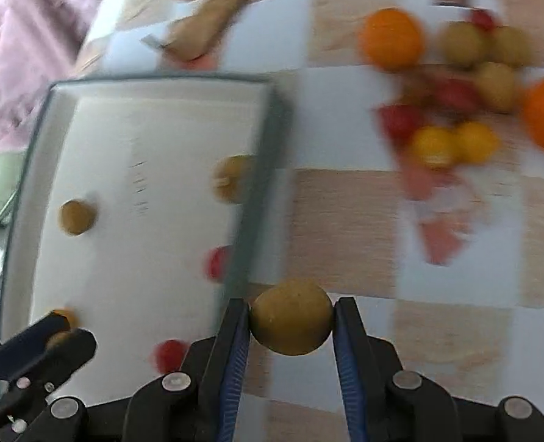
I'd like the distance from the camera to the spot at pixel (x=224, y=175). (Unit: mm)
198 millimeters

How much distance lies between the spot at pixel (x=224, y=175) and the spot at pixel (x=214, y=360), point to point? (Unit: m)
0.127 meters

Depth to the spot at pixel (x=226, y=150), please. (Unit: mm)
226 millimeters

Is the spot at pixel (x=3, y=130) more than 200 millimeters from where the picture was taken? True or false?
True

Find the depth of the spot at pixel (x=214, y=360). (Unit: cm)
8.6 centimeters

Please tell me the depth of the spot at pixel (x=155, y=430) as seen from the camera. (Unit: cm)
6.2 centimeters

